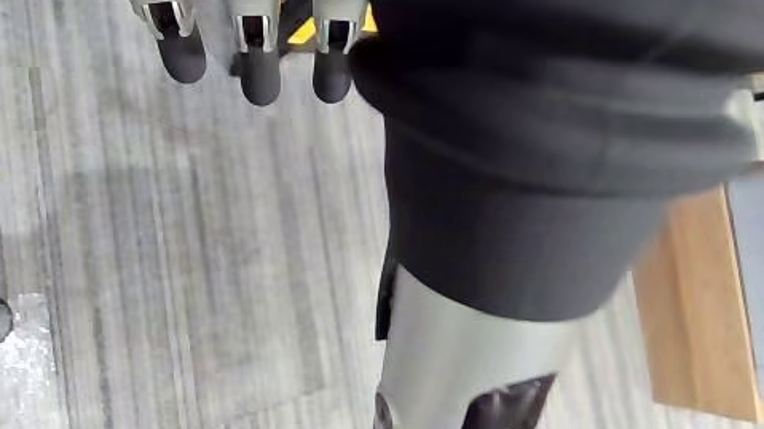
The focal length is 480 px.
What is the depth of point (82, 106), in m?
0.589
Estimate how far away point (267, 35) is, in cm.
15.7
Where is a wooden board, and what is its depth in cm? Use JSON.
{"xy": [688, 286], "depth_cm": 114.7}
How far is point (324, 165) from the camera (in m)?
0.708
